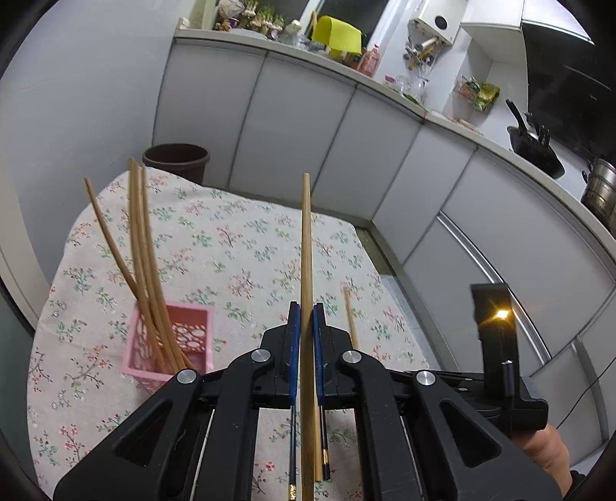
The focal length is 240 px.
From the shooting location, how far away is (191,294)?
1.018 ft

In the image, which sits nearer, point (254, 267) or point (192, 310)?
point (192, 310)

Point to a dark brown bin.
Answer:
(177, 160)

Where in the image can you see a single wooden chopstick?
[306, 251]

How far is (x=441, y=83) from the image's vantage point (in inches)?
42.74

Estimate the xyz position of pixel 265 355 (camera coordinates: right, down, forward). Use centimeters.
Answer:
(-1.5, 3.7, 7.9)

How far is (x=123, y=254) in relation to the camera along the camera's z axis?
298 mm

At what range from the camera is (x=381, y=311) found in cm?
42.5

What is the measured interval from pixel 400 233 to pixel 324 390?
112.2 centimetres

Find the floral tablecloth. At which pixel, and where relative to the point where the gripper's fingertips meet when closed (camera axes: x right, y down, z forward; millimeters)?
(231, 239), offset (-142, -59, 297)

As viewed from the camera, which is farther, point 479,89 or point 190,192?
point 479,89

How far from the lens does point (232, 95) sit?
75.9 cm

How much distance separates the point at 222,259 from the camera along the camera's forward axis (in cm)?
38.3

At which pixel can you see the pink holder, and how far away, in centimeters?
[193,339], 22.5 centimeters

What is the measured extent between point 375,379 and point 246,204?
507 mm

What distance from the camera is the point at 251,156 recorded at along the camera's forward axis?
0.959 metres

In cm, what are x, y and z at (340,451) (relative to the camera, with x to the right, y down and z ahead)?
(3.9, 23.7, 20.8)

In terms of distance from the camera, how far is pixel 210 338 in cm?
17.9

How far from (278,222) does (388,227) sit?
821 mm

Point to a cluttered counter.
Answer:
(385, 83)

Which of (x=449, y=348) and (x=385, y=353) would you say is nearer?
(x=385, y=353)

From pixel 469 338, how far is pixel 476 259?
10.78 inches
